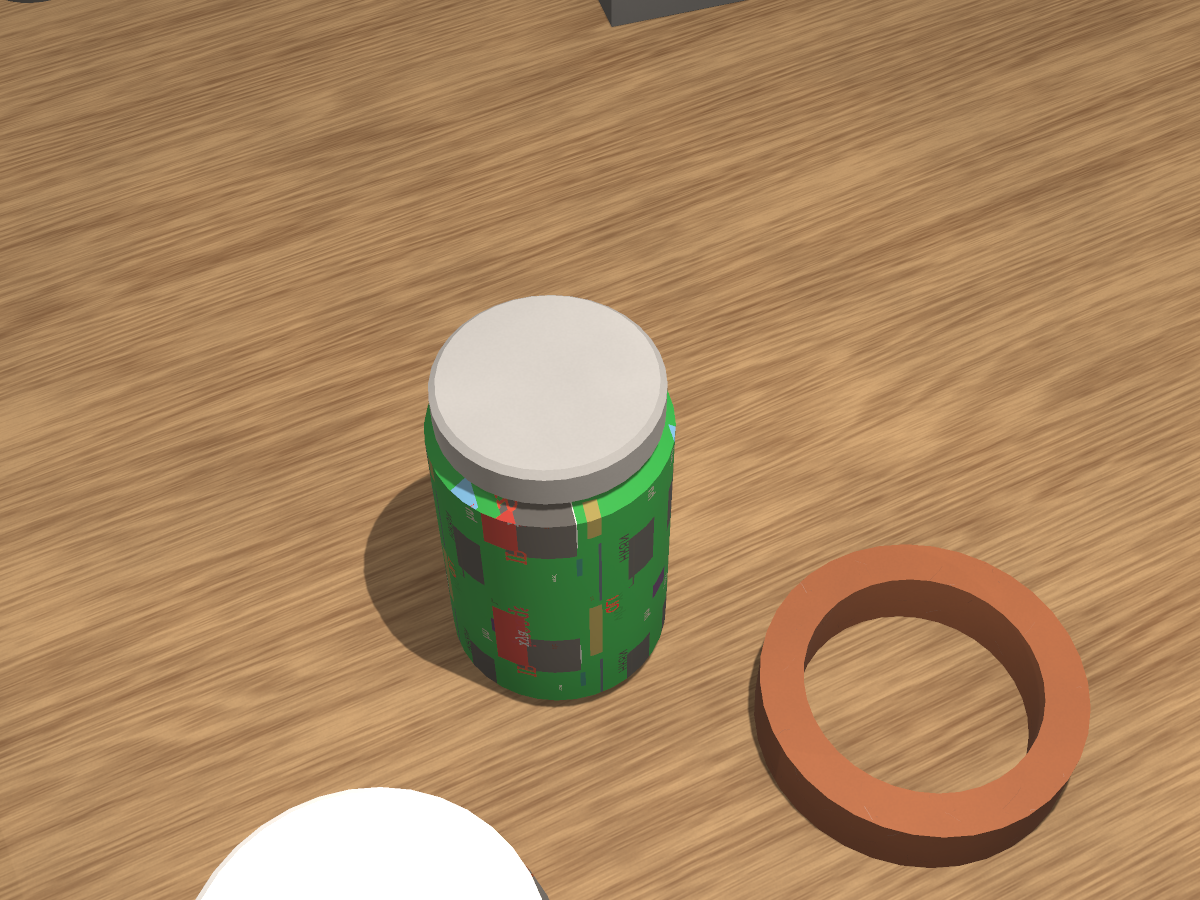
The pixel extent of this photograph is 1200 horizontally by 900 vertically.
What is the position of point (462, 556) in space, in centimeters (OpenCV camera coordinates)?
(-4.1, 3.2, 45.1)

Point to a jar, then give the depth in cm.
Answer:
(553, 492), 40.9 cm

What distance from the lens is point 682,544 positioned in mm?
542

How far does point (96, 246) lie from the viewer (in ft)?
2.077

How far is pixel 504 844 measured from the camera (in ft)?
1.113

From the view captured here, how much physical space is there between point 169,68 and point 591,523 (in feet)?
1.298

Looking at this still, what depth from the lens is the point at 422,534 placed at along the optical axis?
0.546m

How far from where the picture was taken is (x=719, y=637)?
0.519 meters

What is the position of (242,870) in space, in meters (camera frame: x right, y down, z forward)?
(-0.079, 0.093, 0.335)

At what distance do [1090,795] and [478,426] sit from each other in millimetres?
233

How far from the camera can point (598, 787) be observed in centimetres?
48.7

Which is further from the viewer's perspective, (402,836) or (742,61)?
(742,61)

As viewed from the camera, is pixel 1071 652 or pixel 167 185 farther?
pixel 167 185

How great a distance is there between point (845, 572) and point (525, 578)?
0.123 m

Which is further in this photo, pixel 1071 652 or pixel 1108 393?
pixel 1108 393

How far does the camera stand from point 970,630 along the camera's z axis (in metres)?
0.516

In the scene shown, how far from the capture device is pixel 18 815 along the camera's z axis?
0.482 metres

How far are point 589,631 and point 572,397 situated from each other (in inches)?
3.33
